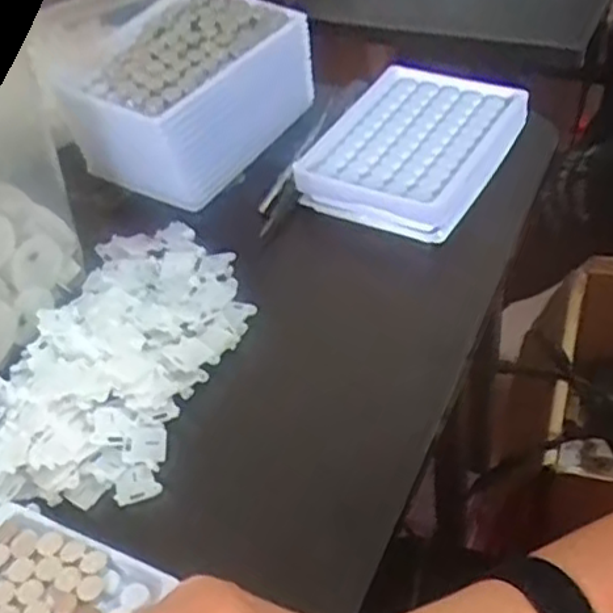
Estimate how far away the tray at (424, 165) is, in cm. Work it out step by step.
Opposite edges: (299, 201), (527, 94)
Actual size ~ 15.7 cm
Size in pixels = sqrt((527 - 299)**2 + (201 - 94)**2) = 252 px
Focal length ~ 770 px
Depth = focal length * actual size / size in pixels = 770 * 15.7 / 252 = 48.0 cm
